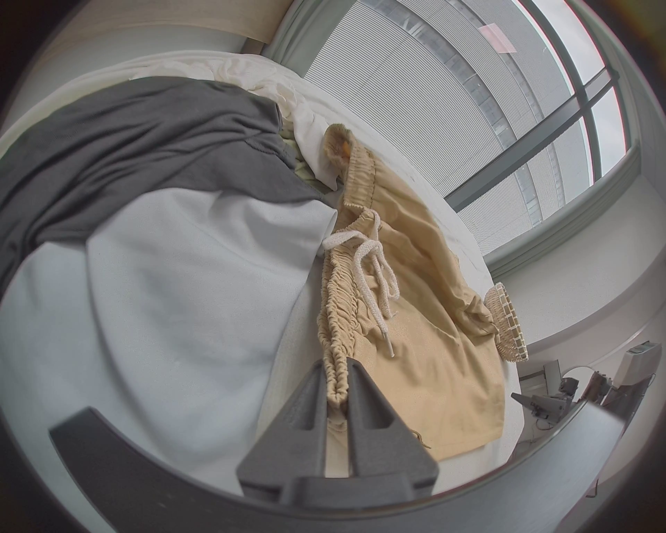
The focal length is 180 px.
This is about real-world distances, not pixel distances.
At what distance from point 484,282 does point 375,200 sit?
78.9 cm

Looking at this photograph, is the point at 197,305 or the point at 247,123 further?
the point at 247,123

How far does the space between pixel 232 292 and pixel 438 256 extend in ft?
0.65

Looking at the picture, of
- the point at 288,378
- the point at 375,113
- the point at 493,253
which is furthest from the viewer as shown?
the point at 493,253

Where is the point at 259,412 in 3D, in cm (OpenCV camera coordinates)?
(-4.2, 8.4, 8.2)

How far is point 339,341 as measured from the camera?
86 millimetres

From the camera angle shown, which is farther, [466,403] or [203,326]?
[466,403]

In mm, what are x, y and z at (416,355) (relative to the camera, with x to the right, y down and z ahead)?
(89, 94, 166)

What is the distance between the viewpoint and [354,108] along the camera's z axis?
0.83 m

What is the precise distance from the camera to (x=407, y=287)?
19.9 centimetres

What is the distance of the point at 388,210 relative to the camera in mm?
175

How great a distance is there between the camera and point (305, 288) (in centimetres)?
14.2

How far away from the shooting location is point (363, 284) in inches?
5.20

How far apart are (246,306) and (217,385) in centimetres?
4.4

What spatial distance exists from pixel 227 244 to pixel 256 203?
0.04 meters

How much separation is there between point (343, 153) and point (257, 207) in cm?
14.2

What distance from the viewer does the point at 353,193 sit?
167 mm

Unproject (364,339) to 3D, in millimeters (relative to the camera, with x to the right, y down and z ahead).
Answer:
(22, 50, 117)

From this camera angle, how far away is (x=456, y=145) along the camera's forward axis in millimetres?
903

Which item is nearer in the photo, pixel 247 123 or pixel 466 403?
pixel 247 123

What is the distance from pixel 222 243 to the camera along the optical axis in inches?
3.88

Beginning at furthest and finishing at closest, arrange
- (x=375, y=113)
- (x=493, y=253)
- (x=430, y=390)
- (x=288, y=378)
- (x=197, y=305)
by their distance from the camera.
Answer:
(x=493, y=253), (x=375, y=113), (x=430, y=390), (x=288, y=378), (x=197, y=305)

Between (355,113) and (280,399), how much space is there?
49.84 inches
